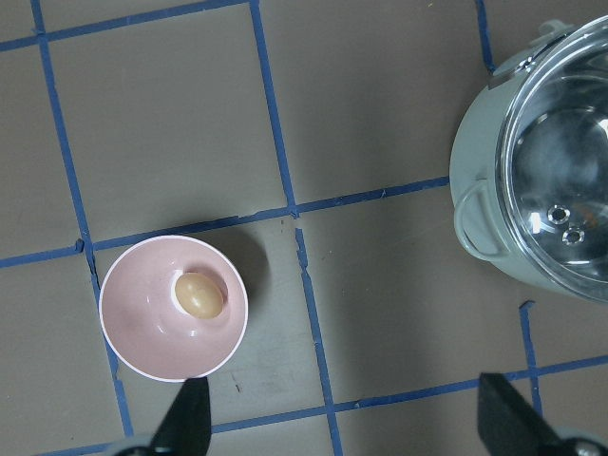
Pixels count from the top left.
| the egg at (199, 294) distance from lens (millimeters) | 471 |
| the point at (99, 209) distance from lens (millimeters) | 499 |
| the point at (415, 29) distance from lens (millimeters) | 483 |
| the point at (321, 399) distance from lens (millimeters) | 514 |
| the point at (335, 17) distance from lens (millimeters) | 482 |
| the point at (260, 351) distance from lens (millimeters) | 511 |
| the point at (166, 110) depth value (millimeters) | 490 |
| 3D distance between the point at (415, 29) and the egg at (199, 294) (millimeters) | 372 |
